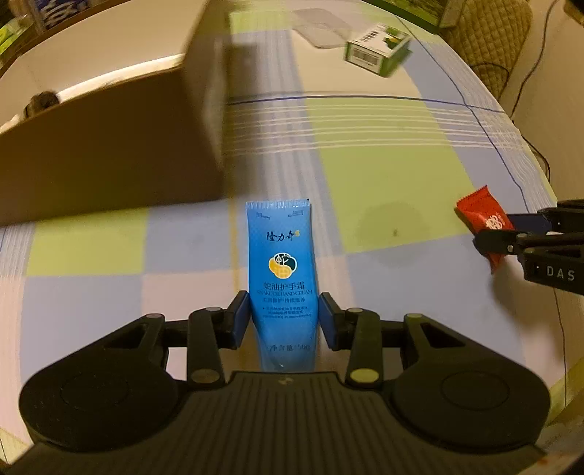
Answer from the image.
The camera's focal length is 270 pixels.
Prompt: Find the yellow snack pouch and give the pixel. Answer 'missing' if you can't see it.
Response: missing

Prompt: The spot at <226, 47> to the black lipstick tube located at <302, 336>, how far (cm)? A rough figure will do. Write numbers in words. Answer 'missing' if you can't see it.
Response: missing

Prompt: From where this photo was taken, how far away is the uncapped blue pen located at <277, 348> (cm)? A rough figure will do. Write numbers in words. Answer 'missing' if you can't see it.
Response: missing

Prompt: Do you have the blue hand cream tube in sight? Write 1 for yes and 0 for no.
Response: 1

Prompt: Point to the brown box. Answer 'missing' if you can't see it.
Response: <109, 160>

